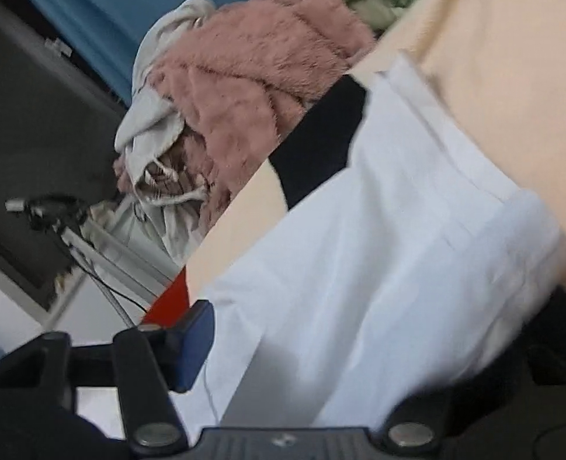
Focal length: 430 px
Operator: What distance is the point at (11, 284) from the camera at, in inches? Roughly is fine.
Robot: The point at (11, 284) sits about 63in away.
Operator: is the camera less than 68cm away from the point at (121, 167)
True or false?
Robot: False.
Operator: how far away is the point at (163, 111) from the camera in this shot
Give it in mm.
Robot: Approximately 930mm.
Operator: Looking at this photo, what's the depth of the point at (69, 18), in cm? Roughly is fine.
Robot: Depth: 121cm.
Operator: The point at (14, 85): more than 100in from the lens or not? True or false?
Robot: False.
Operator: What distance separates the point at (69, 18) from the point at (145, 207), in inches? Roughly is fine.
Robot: Straight line: 30in.
